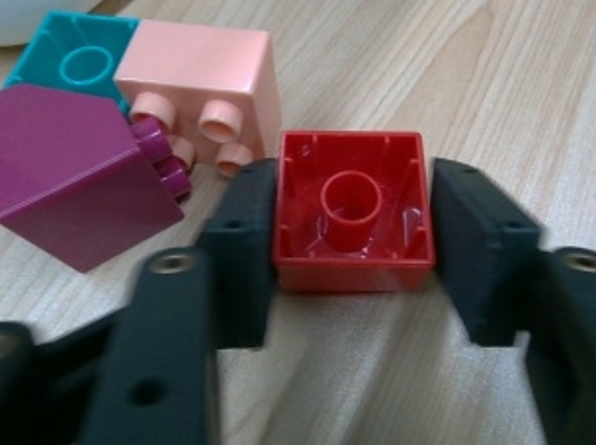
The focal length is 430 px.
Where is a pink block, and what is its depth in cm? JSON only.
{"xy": [194, 75], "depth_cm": 9.3}
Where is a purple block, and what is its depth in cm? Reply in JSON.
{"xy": [79, 196], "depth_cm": 8.4}
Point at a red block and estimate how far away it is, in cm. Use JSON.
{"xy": [352, 225], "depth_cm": 8.4}
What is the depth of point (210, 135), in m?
0.10
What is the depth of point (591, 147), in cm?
12.3
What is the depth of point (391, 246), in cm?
9.6
